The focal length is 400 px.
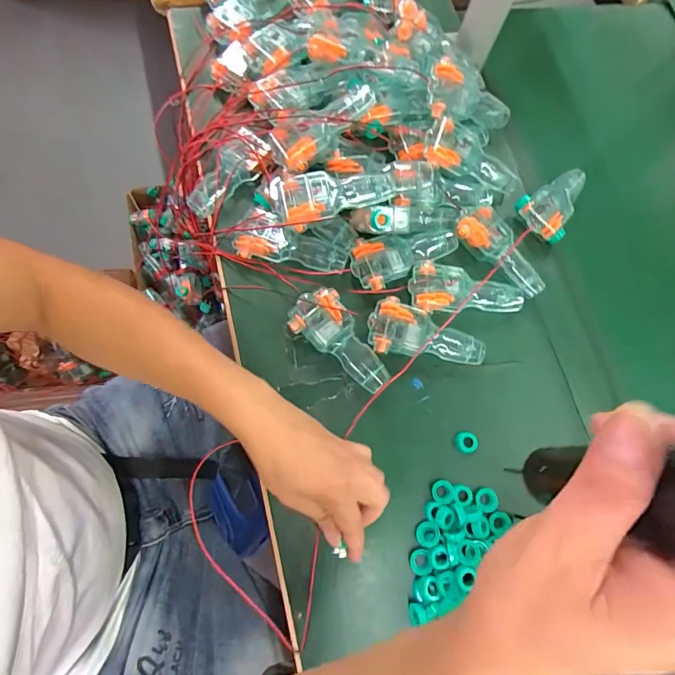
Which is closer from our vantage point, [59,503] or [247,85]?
[59,503]

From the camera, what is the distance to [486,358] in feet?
1.480

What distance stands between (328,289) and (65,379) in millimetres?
775

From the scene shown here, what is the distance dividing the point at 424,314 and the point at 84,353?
32.5 cm

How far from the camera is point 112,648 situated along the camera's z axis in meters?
0.439

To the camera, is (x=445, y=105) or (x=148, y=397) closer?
(x=445, y=105)

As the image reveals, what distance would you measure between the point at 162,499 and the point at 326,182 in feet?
1.376

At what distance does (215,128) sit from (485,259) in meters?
0.346

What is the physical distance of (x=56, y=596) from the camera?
1.092 feet

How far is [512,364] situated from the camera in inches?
18.07

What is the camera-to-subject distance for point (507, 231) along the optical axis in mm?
470

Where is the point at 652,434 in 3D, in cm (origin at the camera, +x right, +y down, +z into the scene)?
(10.6, 3.3, 13.7)

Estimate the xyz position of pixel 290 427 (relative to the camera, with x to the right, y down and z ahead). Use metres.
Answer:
(-0.038, 0.073, 0.330)

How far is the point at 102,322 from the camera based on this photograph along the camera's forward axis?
1.056 ft

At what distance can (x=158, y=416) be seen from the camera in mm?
527

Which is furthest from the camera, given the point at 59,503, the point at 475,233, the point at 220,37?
the point at 220,37

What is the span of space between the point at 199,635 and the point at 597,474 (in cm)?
51.5

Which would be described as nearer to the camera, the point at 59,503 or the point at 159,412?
the point at 59,503

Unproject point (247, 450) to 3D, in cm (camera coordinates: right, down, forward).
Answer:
(-7.3, 9.1, 32.8)

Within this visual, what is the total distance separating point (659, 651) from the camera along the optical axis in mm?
128

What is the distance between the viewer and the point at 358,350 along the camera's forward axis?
42.0 cm

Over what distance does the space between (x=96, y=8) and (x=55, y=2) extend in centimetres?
14.4

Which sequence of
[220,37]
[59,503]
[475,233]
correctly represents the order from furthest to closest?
[220,37], [475,233], [59,503]
